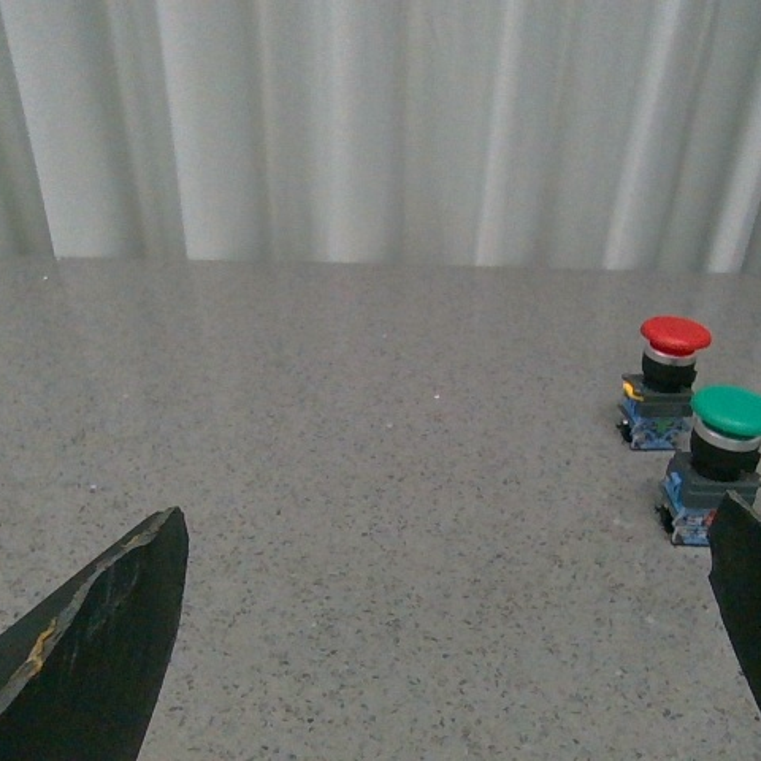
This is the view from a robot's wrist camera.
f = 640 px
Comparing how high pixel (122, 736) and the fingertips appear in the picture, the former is lower.
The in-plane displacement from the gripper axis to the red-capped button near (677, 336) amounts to 16.0 centimeters right and 8.3 centimeters down.
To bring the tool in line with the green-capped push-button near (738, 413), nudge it right.
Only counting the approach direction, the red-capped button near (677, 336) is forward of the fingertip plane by 24.6 centimeters.
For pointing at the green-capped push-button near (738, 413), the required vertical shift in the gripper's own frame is down.
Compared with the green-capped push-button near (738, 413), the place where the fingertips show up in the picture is lower.
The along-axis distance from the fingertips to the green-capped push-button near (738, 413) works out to 16.3 centimeters.
